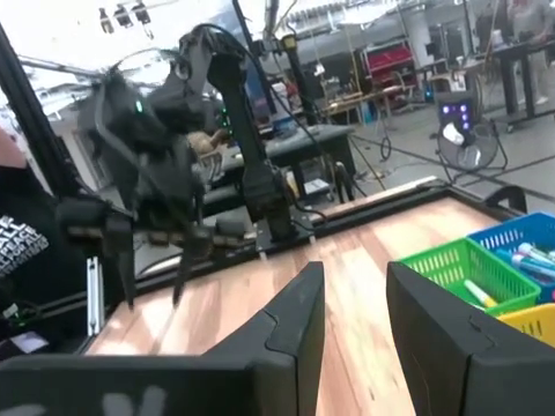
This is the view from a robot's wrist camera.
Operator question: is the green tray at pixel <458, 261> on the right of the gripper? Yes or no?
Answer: yes
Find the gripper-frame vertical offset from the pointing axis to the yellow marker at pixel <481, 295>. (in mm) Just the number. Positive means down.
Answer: 193
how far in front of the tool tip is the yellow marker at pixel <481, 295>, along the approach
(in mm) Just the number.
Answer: 281
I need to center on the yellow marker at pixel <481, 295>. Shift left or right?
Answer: right
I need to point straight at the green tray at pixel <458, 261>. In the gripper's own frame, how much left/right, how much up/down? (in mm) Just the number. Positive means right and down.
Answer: (171, 180)
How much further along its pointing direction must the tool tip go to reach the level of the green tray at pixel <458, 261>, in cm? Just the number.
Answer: 33.9
